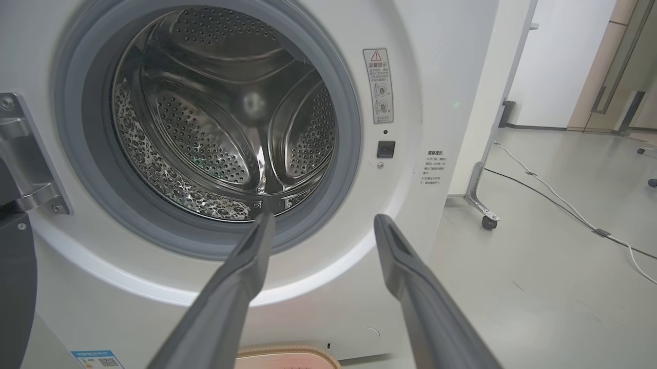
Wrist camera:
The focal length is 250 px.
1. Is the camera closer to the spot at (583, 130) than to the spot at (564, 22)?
no
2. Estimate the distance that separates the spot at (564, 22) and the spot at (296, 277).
3614 millimeters
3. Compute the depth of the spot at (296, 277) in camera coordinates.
371 millimeters
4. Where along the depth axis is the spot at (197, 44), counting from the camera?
498 millimeters
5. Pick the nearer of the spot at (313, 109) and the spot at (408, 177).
the spot at (408, 177)
